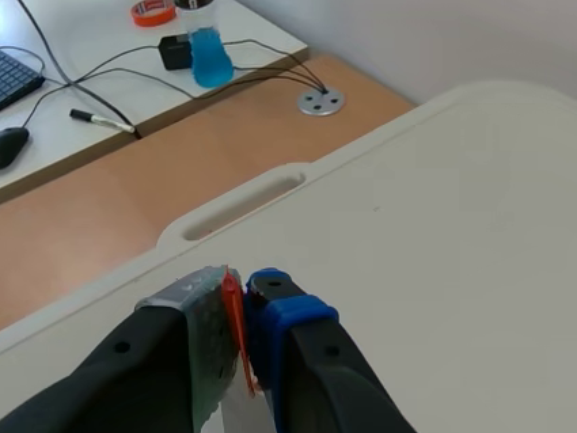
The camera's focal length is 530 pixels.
Measured across, the blue liquid @ (x=212, y=65) comes to 6 cm.
The distance separating the bottle @ (x=202, y=22) and the metal plate @ (x=318, y=103) is roughly 23 cm.
Relative to the camera, the blue liquid @ (x=212, y=65) sits at a depth of 88 cm.
